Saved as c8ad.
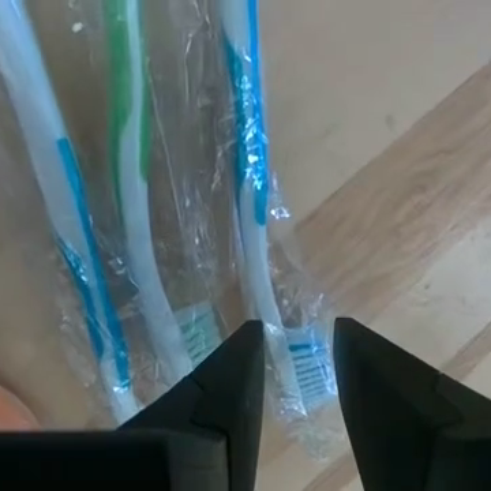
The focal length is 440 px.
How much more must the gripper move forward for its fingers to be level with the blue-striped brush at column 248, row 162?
10 millimeters
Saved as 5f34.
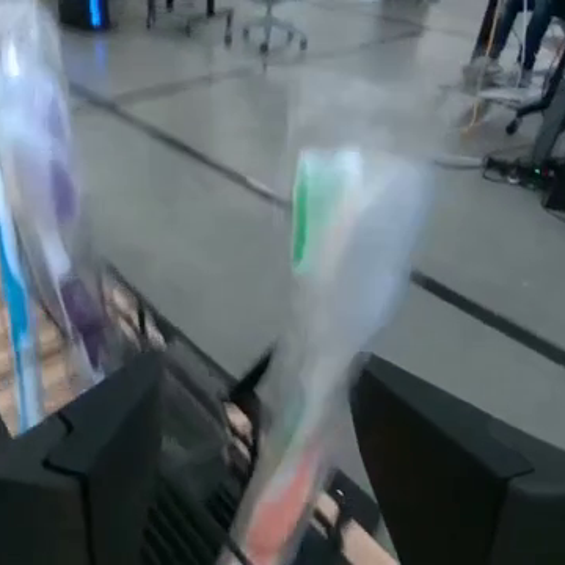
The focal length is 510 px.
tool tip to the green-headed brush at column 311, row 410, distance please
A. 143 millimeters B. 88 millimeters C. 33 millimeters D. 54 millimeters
C.
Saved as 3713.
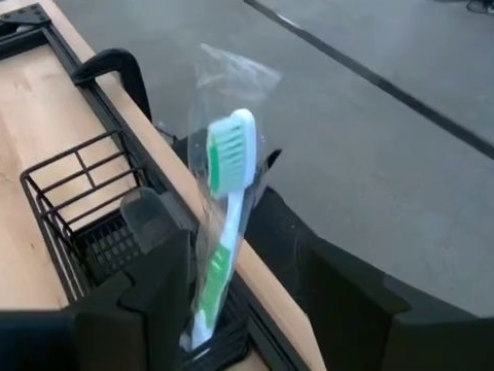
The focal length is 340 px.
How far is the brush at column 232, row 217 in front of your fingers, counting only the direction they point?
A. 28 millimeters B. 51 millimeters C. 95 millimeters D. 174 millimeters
A.
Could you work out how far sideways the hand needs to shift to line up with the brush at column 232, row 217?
Left: 2 millimeters
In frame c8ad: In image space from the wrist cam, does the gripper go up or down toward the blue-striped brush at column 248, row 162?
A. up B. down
A.
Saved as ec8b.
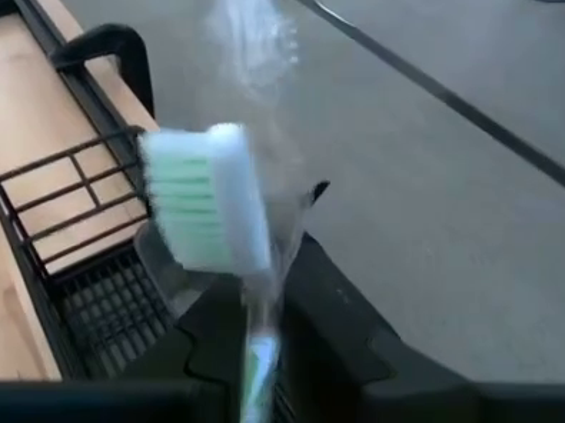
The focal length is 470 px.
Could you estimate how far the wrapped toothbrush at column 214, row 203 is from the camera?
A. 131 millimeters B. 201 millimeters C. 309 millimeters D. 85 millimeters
D.
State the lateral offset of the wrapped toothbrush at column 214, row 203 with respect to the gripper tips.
Left: 11 millimeters
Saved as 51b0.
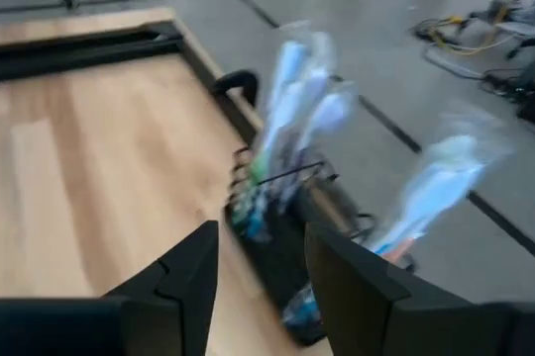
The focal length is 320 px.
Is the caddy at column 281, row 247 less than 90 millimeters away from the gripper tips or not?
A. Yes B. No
B.
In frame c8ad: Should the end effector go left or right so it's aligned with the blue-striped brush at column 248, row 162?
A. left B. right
A.
